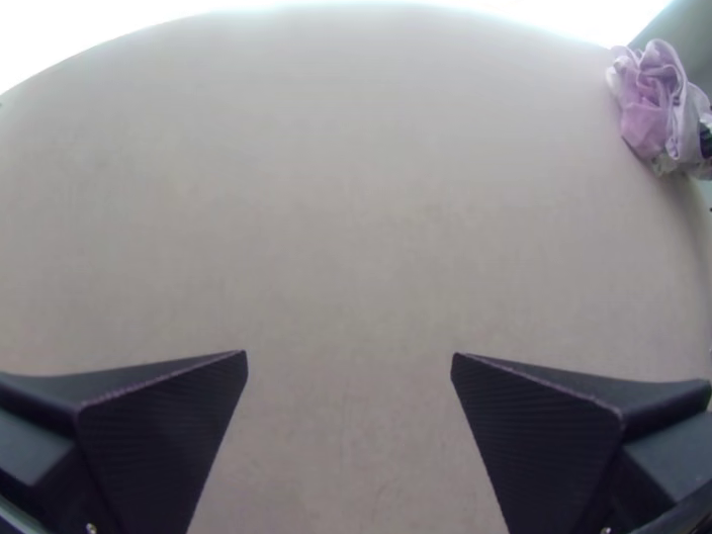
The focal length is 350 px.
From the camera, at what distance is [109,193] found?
0.216 m

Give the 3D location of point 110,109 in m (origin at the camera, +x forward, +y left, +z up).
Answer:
(0.235, 0.221, 0.144)

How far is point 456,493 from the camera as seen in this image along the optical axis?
0.690ft

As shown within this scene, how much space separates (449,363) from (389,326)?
5.3 cm

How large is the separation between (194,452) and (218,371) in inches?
0.92

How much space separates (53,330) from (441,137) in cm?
36.0

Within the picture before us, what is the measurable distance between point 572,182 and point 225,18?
0.428 metres

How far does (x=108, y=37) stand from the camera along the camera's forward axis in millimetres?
258

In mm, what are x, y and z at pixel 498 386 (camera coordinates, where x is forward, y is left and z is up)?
(80, -36, -30)

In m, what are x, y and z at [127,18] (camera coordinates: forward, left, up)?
(0.273, 0.273, 0.304)

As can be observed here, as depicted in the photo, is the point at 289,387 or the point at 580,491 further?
the point at 289,387

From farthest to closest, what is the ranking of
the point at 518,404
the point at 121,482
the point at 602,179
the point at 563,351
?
the point at 602,179
the point at 563,351
the point at 518,404
the point at 121,482

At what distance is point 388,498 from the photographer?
201 millimetres

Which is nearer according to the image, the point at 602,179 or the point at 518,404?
the point at 518,404

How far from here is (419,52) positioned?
0.334m

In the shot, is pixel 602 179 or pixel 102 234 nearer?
pixel 102 234

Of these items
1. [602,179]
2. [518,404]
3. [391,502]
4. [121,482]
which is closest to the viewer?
[121,482]

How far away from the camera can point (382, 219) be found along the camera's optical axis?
0.850 ft

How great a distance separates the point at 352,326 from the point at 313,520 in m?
0.138

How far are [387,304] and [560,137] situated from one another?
0.313m

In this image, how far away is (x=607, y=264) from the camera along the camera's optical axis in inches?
12.19

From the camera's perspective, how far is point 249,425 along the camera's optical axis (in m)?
0.197

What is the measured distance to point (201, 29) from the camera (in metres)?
0.282
